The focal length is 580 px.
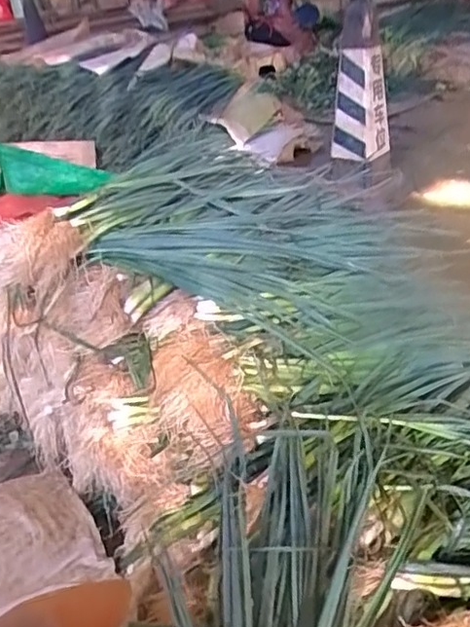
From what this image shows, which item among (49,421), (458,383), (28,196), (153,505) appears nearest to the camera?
(153,505)

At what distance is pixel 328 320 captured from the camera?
40.11 inches

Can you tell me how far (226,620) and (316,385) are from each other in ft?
1.444

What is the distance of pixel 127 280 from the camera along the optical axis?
3.296ft

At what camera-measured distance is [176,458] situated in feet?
3.097

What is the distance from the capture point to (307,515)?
0.700m

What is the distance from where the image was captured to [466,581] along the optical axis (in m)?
0.638

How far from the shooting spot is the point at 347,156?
7.618 ft

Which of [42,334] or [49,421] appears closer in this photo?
[42,334]

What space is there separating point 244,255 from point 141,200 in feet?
0.849

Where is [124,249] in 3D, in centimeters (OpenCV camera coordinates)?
(-20.2, -11.6, 105.8)

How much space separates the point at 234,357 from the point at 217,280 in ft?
0.517

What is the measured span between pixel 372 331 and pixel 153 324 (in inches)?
15.32

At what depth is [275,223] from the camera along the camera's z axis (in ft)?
3.730

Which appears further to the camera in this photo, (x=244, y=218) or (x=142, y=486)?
(x=244, y=218)

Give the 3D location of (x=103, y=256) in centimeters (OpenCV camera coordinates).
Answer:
(-23.7, -10.3, 104.8)

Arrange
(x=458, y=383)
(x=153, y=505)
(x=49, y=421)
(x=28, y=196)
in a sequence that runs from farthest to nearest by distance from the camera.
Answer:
(x=28, y=196)
(x=49, y=421)
(x=458, y=383)
(x=153, y=505)

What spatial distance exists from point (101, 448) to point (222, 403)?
0.203 metres

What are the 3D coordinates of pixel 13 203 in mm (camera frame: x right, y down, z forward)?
(-553, -273, 1450)

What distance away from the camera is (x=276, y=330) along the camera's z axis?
98.4cm

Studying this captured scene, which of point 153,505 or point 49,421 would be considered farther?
point 49,421

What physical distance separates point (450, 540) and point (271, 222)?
665 mm

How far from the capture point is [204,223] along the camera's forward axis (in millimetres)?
1123
